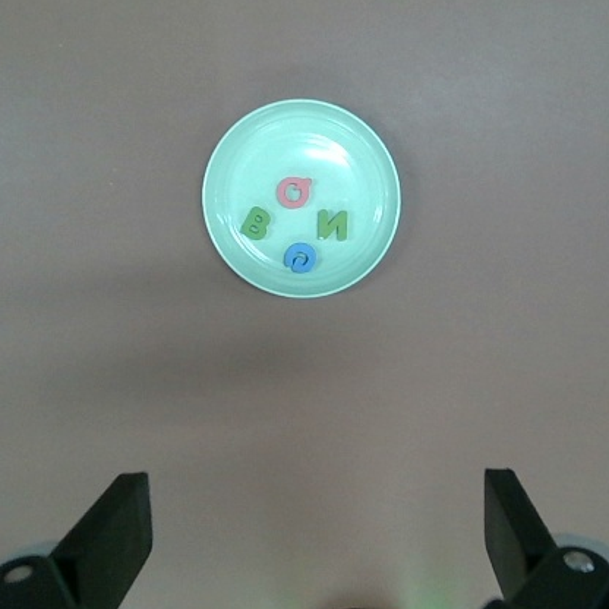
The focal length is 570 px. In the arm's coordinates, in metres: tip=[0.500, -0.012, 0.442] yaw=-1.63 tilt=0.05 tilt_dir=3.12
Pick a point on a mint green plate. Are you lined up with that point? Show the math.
Mint green plate: at (300, 191)
Spot straight below the gripper: (339, 260)
Gap right in the picture ≈ -0.037 m
Gap up in the picture ≈ 0.073 m
Picture right, in the arm's axes = (cos(yaw), sin(yaw)) = (cos(-1.63), sin(-1.63)) = (-0.059, -0.998)
Picture up, in the arm's axes = (-sin(yaw), cos(yaw)) = (0.998, -0.059)
Move = gap right × picture right + gap up × picture up = -0.037 × (-0.059, -0.998) + 0.073 × (0.998, -0.059) = (0.075, 0.033) m
Goal = tip + move = (0.500, -0.012) + (0.075, 0.033) = (0.575, 0.021) m
Distance to move = √(0.075² + 0.033²) = 0.082 m
Lined up (within 0.02 m)? 0.082 ≥ 0.02, so no
